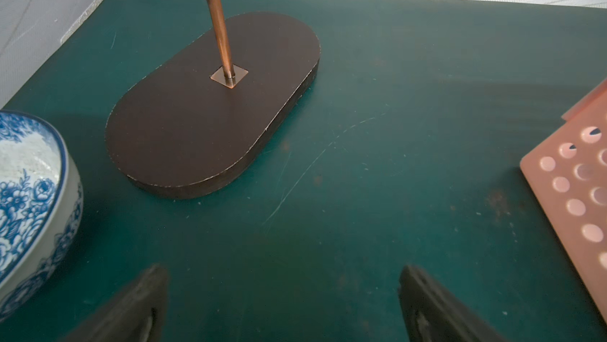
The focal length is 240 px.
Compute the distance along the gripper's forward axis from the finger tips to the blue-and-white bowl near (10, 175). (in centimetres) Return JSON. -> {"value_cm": 6.7}
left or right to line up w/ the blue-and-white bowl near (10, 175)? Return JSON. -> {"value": "left"}
